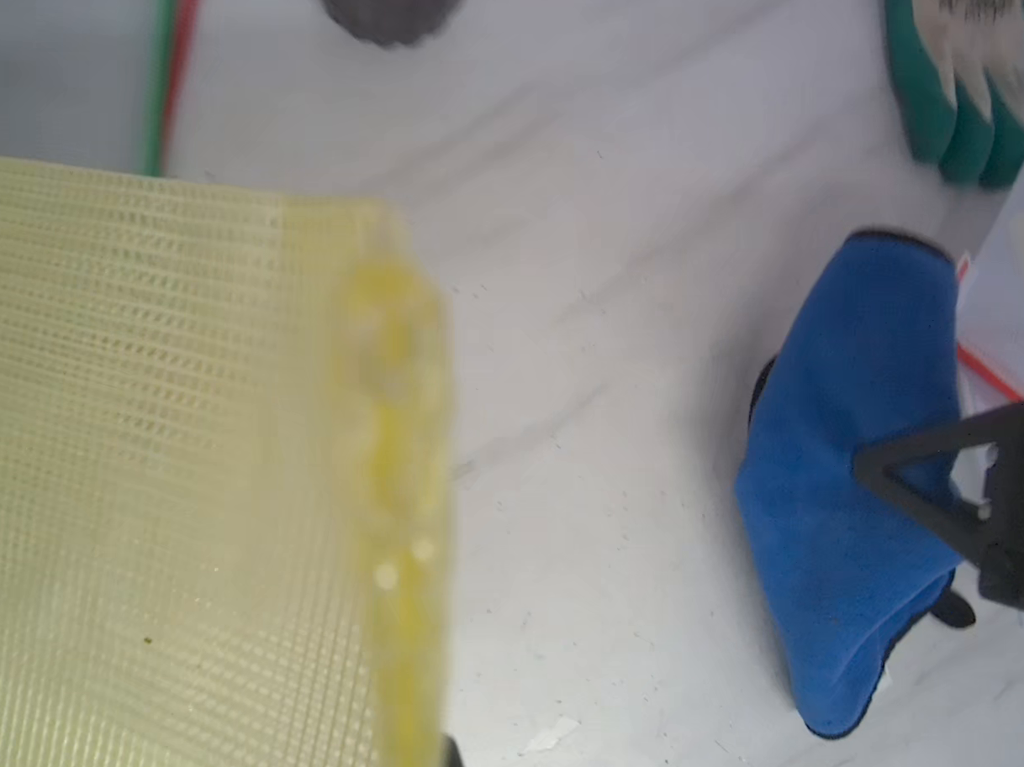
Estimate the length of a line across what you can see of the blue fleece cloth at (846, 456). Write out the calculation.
Real size ≈ 25.6 cm
Edges: (845, 242), (848, 732)
Size in pixels = √((848 - 845)² + (732 - 242)²) = 490 px
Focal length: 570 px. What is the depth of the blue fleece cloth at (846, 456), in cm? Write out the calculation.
Distance from the camera = focal length × real size / size in pixels = 570 × 25.6 / 490 = 29.8 cm
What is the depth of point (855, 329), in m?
0.284
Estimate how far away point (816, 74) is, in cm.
40.5
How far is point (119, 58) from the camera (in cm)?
35.8
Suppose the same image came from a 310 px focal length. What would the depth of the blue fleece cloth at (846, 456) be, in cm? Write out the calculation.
Distance from the camera = focal length × real size / size in pixels = 310 × 25.6 / 490 = 16.2 cm
